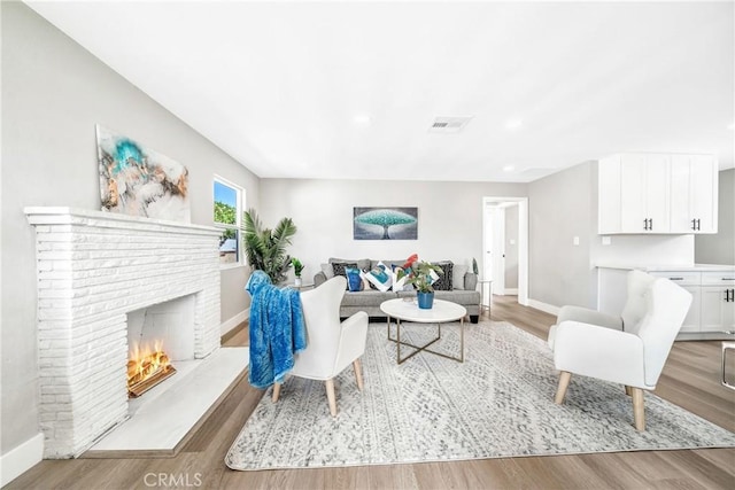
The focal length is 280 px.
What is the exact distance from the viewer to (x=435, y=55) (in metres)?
1.79

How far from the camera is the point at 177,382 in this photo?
92.0 inches

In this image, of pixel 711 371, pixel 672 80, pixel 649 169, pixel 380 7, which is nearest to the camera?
pixel 380 7

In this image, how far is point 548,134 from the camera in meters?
3.08

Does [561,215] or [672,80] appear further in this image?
[561,215]

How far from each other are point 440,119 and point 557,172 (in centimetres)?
314

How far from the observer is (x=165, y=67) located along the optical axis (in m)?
1.94

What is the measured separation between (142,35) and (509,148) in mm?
3613

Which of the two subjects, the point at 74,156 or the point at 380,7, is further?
the point at 74,156

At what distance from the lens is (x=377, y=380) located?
2.40 m

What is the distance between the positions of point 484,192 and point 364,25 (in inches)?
177

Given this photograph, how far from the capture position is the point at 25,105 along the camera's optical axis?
1456mm

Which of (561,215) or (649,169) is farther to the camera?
(561,215)

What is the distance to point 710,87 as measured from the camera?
2135 mm

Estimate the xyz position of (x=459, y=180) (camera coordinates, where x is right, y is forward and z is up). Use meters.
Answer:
(1.75, 5.38, 1.22)

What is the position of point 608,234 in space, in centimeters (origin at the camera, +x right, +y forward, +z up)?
(344, 407, 15)

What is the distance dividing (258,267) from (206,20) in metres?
3.24

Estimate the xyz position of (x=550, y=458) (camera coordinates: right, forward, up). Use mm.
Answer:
(996, 1545, -1162)

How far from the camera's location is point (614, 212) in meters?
3.92

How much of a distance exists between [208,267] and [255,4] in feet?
7.68

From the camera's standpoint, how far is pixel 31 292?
1.47 metres

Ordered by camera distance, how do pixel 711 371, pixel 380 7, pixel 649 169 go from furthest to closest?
pixel 649 169 → pixel 711 371 → pixel 380 7

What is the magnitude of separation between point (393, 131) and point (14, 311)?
2991 millimetres
